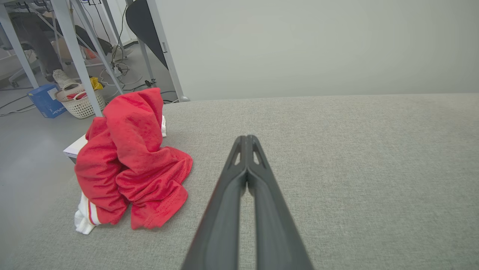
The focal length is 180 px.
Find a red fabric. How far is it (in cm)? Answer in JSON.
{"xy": [132, 171], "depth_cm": 22.0}
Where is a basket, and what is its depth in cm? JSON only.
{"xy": [79, 107], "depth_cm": 113.4}
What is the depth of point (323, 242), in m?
0.19
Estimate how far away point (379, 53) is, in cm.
55.7
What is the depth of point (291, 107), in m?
0.41
